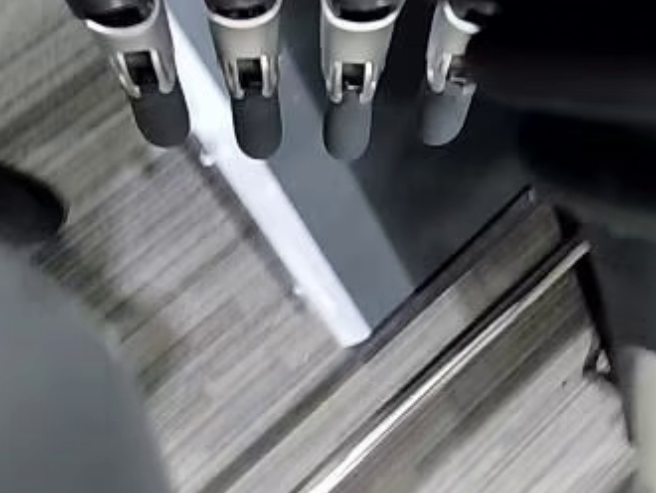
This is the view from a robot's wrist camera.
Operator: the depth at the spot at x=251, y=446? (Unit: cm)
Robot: Approximately 78.8 centimeters.
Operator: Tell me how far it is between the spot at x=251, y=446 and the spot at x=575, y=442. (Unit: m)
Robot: Roughly 0.629 meters in a straight line.
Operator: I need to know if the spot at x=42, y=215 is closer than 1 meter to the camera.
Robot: yes
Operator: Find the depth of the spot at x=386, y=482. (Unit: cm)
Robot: 91.0 centimeters or so.
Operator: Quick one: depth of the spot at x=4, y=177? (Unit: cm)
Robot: The spot at x=4, y=177 sits about 59.6 centimeters away.
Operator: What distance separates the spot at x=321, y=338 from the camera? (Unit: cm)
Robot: I'd estimate 79.4 centimeters.
